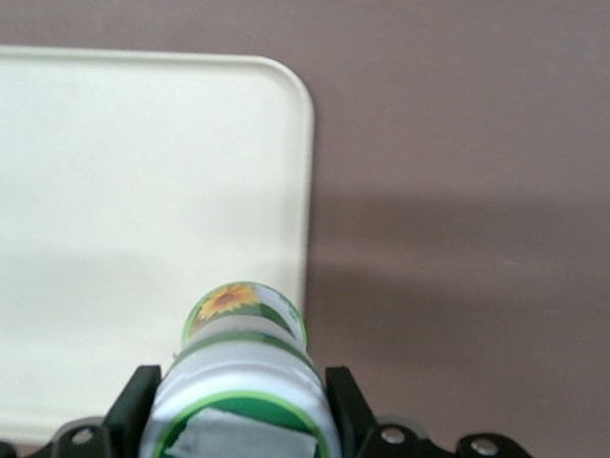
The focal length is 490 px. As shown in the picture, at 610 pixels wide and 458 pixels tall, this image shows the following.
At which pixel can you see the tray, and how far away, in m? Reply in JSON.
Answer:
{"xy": [56, 239], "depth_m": 0.318}

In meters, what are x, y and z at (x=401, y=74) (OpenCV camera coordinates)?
(0.058, -0.094, 0.298)

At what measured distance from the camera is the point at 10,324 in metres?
0.33

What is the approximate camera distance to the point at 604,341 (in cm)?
34.2

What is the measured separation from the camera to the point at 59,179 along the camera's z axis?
0.31m

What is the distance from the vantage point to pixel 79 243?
1.045ft

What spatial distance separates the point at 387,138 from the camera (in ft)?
1.01

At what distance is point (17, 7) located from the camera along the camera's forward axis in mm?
284

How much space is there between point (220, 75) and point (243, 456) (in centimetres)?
23.0

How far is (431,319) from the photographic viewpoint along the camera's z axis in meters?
0.34

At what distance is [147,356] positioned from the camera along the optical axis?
0.34m

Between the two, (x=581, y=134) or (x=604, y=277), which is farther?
(x=604, y=277)

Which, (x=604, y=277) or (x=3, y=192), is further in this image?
(x=604, y=277)

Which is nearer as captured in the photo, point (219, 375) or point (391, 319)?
point (219, 375)

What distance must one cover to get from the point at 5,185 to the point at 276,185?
17.8cm

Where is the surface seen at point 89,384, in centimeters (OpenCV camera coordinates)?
(-15.3, 11.1, 34.3)

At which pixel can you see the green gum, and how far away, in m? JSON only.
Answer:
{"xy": [240, 410], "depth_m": 0.125}

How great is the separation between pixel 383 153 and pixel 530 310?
145 millimetres

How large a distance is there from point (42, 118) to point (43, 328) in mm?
144
